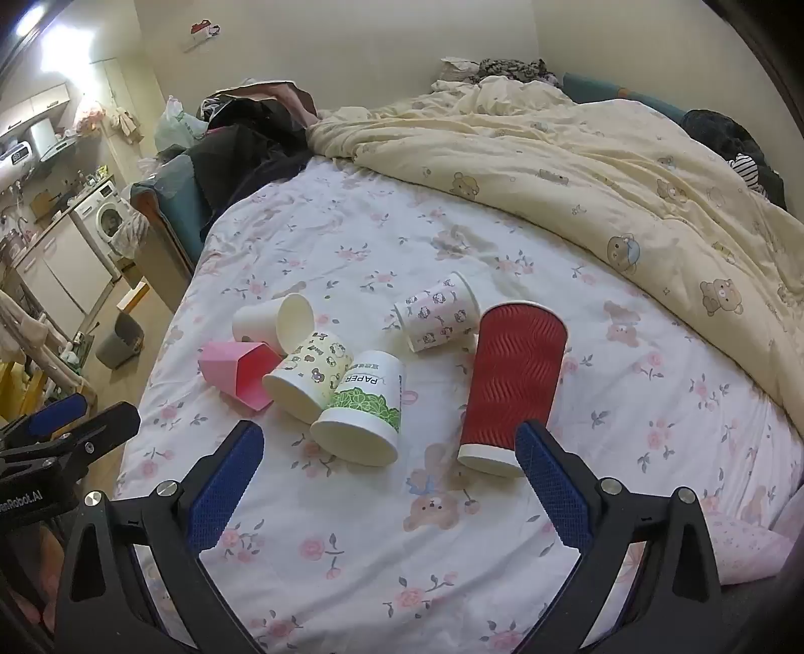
Input: If the pink faceted cup at (235, 370) were pushed sideways toward the image's middle, would it go right or left?
Output: right
Input: If the robot clears objects from right to left in the image, which does it pick first, the small patterned cup at (437, 312) or the pink faceted cup at (235, 370)?
Output: the small patterned cup
Input: Does dragging the white cup at (271, 319) rightward take it away from the middle of the image?
Output: no
Input: To increase the gap between the white-and-green paper cup at (366, 408) and the red ribbed cup at (512, 387) by moving only the white-and-green paper cup at (366, 408), do I sweep it left or right in the image?
Output: left
Input: A curtain drawn across the picture starting from the left side would cover which first, the small patterned cup at (437, 312) or the yellow cartoon cup at (306, 372)?
Output: the yellow cartoon cup
